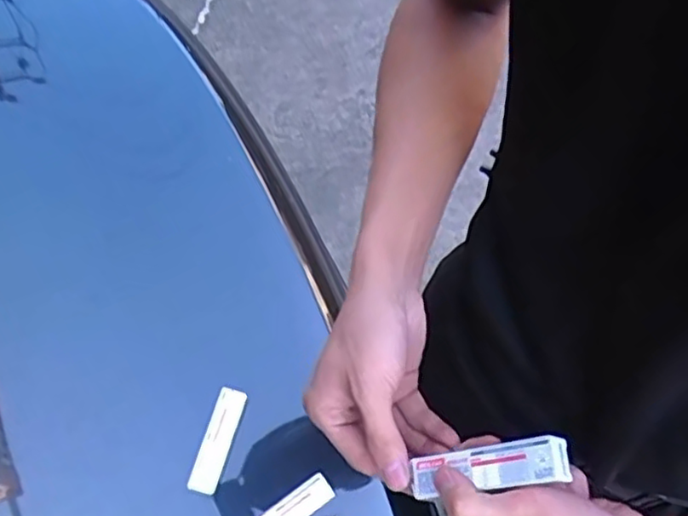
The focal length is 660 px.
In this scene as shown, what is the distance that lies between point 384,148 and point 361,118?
59.76 inches

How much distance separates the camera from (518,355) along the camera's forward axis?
517 mm

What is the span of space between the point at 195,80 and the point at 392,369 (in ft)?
4.354

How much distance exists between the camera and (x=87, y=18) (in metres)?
1.223

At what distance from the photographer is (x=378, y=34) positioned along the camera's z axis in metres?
2.117

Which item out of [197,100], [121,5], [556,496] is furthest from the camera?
[197,100]

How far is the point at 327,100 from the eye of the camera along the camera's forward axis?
205.6 centimetres

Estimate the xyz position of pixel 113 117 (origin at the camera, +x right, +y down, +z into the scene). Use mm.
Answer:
(-538, -329, 1566)

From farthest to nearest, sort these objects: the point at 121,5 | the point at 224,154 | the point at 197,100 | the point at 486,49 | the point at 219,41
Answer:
the point at 219,41, the point at 224,154, the point at 197,100, the point at 121,5, the point at 486,49

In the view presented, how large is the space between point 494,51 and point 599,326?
0.224 metres

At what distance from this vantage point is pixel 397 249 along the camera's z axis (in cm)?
46.7

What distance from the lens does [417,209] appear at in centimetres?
48.2

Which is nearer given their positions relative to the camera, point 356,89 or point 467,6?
point 467,6

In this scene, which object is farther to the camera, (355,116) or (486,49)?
(355,116)

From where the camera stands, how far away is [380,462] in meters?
0.428

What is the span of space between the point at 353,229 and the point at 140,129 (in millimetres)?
630

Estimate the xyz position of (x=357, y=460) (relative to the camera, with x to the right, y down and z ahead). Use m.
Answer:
(0.009, 0.140, 0.454)

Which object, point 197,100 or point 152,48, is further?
point 197,100

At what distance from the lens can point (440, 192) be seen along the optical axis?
49.0 cm

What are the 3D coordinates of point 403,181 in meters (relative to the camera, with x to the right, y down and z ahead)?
(0.043, -0.055, 0.481)

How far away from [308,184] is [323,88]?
1.187 ft

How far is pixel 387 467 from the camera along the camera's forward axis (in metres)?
0.425

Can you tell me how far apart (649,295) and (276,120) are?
1.765 m
